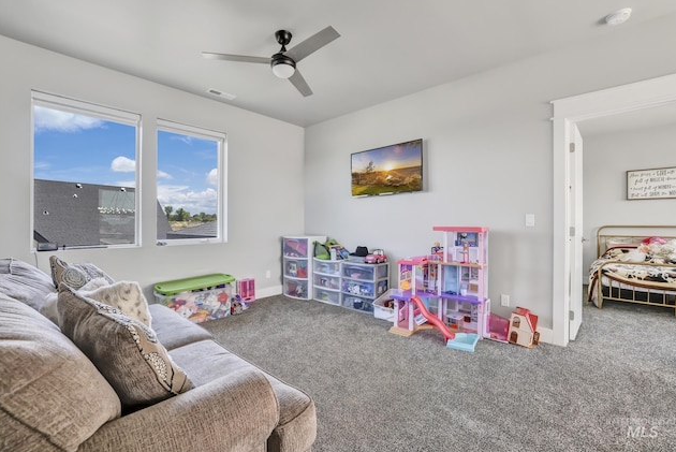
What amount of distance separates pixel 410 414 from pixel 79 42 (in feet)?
12.6

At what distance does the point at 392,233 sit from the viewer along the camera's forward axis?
3844 mm

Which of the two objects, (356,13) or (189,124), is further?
(189,124)

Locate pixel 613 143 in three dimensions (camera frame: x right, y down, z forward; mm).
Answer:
(4381, -1314, 4712)

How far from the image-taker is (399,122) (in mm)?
3744

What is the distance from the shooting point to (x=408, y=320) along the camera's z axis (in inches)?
123

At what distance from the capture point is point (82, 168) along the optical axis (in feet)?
10.1

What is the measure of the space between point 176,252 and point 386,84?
3.14 m

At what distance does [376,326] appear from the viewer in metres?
3.16

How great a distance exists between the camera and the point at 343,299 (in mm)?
3970

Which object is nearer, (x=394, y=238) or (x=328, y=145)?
(x=394, y=238)

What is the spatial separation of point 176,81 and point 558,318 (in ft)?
14.8

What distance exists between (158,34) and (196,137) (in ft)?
4.84

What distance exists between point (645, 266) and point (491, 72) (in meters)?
3.20

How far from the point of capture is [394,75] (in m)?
3.16

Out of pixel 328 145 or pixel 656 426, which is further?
pixel 328 145

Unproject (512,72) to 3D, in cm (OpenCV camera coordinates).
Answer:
(170, -150, 290)

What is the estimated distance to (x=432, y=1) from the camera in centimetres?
211

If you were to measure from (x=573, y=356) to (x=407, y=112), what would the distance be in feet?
9.75

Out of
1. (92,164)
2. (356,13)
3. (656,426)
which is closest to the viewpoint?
(656,426)

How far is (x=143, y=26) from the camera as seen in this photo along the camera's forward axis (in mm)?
2371

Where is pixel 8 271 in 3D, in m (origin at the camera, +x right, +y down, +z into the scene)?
(-1.92, 0.26, 1.74)

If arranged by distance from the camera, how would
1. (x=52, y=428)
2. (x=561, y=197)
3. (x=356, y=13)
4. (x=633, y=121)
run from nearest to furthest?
(x=52, y=428) → (x=356, y=13) → (x=561, y=197) → (x=633, y=121)
